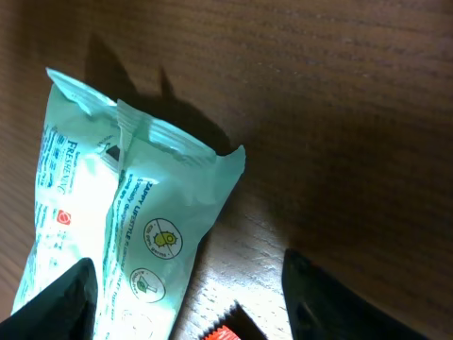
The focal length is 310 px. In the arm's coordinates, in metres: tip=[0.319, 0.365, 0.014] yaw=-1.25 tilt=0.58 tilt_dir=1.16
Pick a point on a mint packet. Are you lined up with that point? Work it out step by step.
Mint packet: pixel (123, 235)
Where the gripper would land: (181, 281)
Offset right in the image ≈ -0.018 m
Offset up in the image ≈ 0.013 m
Image right, in the arm's axes = (cos(yaw), sin(yaw)) = (cos(-1.25), sin(-1.25)) = (0.315, -0.949)
Image up, in the arm's axes = (-sin(yaw), cos(yaw)) = (0.949, 0.315)
Move = offset right * image right + offset up * image up = -0.018 * (0.315, -0.949) + 0.013 * (0.949, 0.315) = (0.007, 0.021) m
Goal = tip + move = (0.319, 0.365) + (0.007, 0.021) = (0.326, 0.386) m
Distance to move = sqrt(0.007^2 + 0.021^2) = 0.022 m
Lined up (within 0.02 m)? 0.022 >= 0.02, so no
